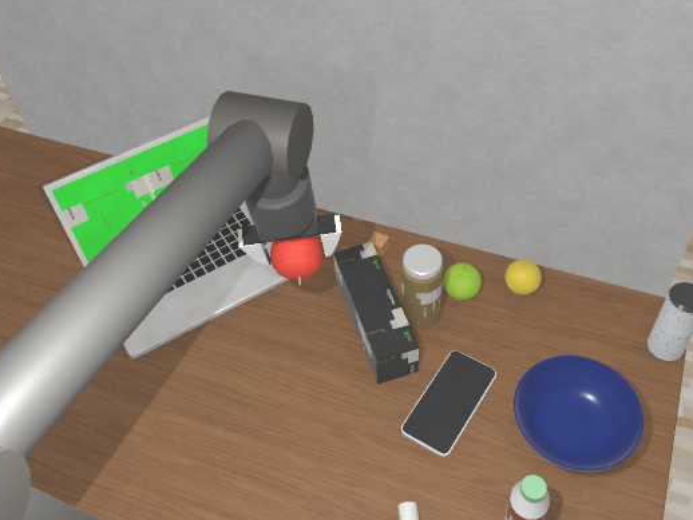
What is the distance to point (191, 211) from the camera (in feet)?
1.782

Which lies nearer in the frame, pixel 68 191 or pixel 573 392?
pixel 573 392

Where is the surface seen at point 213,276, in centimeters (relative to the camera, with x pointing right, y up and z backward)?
(-22.2, -2.7, -128.6)

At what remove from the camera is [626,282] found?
164.8cm

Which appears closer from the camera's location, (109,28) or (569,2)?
(569,2)

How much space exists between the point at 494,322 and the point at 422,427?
218mm

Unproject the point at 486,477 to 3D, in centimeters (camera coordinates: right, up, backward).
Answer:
(19.1, -29.8, -105.4)

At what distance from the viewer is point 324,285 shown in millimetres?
1275

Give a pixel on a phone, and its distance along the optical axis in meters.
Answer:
(448,403), 1.119 meters

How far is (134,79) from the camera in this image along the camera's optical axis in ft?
5.749

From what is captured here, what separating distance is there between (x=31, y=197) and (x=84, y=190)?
0.287 metres

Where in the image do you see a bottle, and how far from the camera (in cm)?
(527, 507), 93.9 cm

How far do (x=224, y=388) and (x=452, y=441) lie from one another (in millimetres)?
350

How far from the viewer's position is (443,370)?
1.152 metres

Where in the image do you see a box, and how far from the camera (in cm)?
(376, 313), 114.2 cm

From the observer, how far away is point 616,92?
4.272 feet

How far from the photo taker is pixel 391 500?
1.043m

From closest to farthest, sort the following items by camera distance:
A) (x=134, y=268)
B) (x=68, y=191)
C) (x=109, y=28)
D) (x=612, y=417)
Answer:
1. (x=134, y=268)
2. (x=612, y=417)
3. (x=68, y=191)
4. (x=109, y=28)

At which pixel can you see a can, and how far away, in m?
(677, 321), 1.070 m

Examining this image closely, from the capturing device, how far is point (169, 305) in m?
1.253

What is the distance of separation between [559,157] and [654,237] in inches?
10.36
